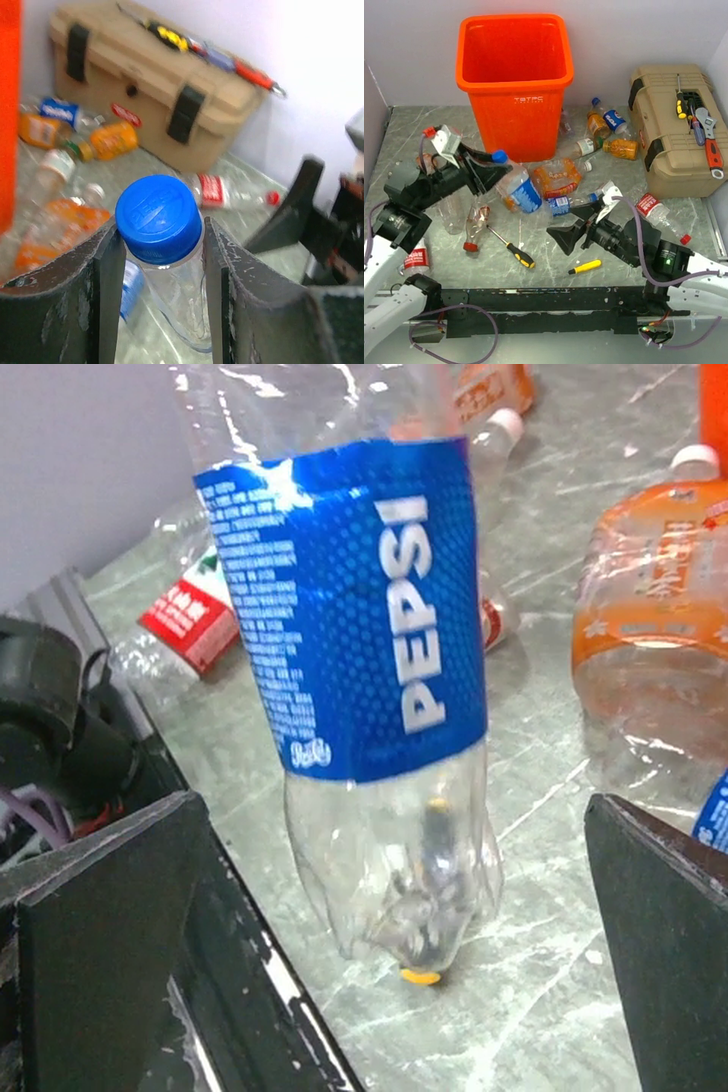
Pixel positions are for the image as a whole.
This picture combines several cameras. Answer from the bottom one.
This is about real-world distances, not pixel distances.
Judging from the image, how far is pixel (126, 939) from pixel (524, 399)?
approx. 0.589 m
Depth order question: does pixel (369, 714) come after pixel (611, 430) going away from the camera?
no
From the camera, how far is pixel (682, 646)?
approx. 0.319 m
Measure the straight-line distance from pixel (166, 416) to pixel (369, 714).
approx. 0.611 m
